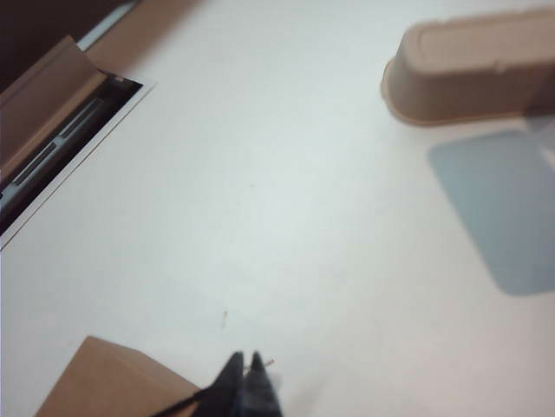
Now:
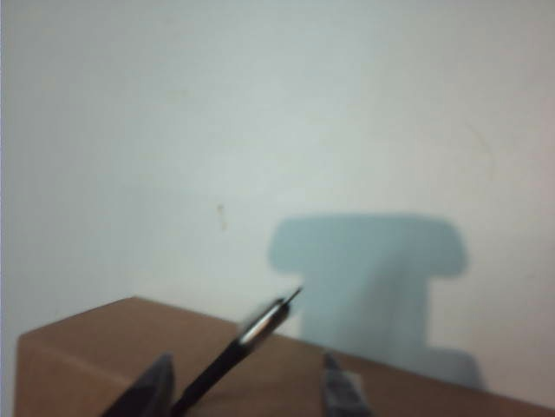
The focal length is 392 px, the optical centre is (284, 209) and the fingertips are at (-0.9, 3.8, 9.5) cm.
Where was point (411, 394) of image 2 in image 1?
out of view
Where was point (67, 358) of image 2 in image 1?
[120, 359]
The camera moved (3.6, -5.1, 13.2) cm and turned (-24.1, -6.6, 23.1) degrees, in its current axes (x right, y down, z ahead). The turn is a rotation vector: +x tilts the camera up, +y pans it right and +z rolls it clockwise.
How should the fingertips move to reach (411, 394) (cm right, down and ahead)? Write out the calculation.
Match in image 1: out of view, so can't triangulate
Depth ~ 14.8 cm
Right of the camera = (x - centre x) * depth / focal length = (411 - 284) * 14.8 / 392 = 4.8 cm
Down from the camera = (y - centre y) * depth / focal length = (394 - 209) * 14.8 / 392 = 7.0 cm
Offset = (right, down, depth) - fingertips = (4.8, 7.0, 14.8) - (-0.9, 3.8, 9.5) = (5.7, 3.2, 5.3) cm
Between the fingers? no
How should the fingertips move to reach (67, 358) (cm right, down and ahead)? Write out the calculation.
Match in image 1: (120, 359)
Lens distortion: small
With the camera's turn undone = (120, 359) rotated by (24.1, 6.6, -23.1) degrees = (214, 226)
Parallax in x = 214 - 67 = 147 px
Pixels from centre = 214 - 284 = -70 px
Depth = (focal length * move right - pixels from centre * move ahead) / parallax = (392 * 3.6 - (-70) * 13.2) / 147 = (1411.2 - (-924)) / 147 = 2335.2 / 147 = 15.9 cm
Right of the camera = (x - centre x) * depth / focal length = (67 - 284) * 15.9 / 392 = -8.8 cm
Down from the camera = (y - centre y) * depth / focal length = (358 - 209) * 15.9 / 392 = 6.0 cm
Offset = (right, down, depth) - fingertips = (-8.8, 6.0, 15.9) - (-0.9, 3.8, 9.5) = (-7.9, 2.2, 6.4) cm
Between the fingers? no
